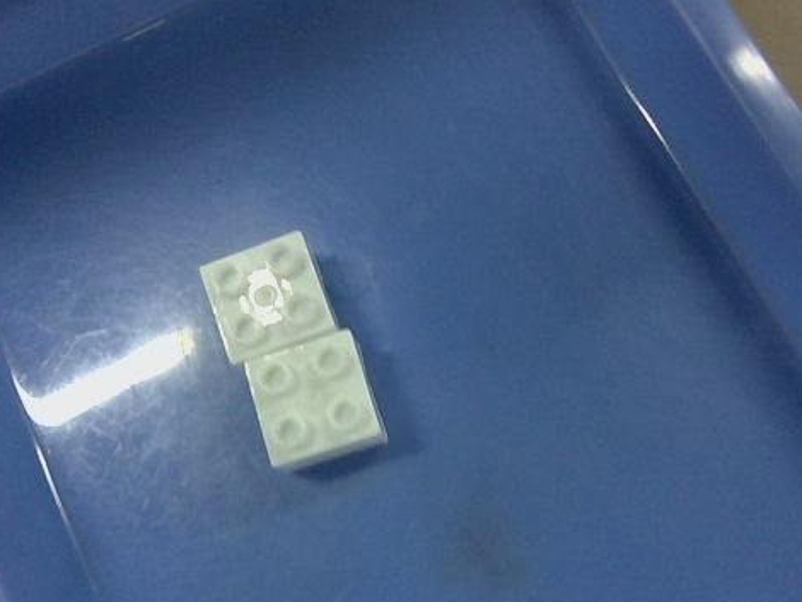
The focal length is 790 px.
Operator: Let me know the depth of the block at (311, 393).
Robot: roughly 0.224 m
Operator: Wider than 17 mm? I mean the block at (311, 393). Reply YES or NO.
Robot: YES
